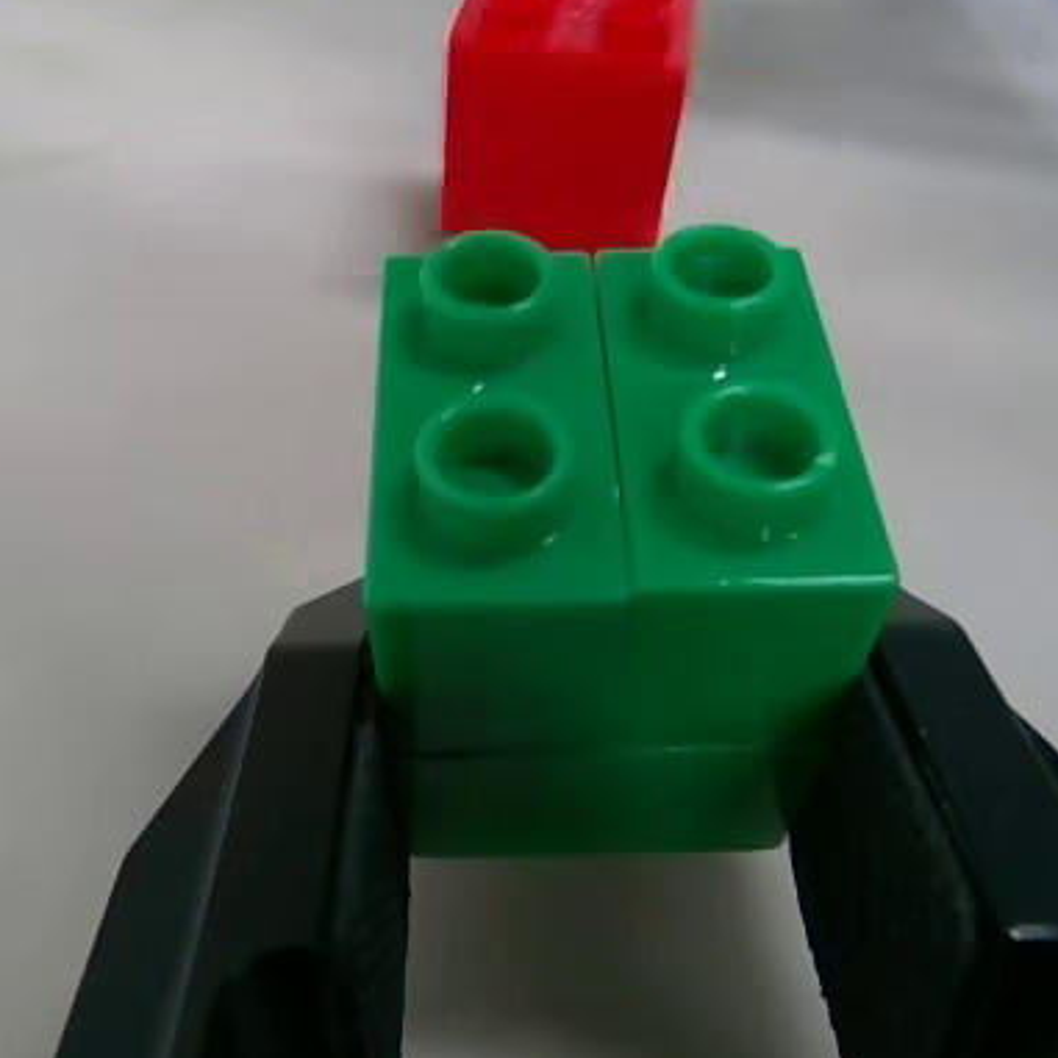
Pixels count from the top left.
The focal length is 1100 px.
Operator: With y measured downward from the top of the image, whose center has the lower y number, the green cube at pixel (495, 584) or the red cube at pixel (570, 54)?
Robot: The red cube
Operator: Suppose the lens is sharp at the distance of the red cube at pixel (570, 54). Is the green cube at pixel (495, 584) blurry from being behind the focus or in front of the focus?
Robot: In front of the focus
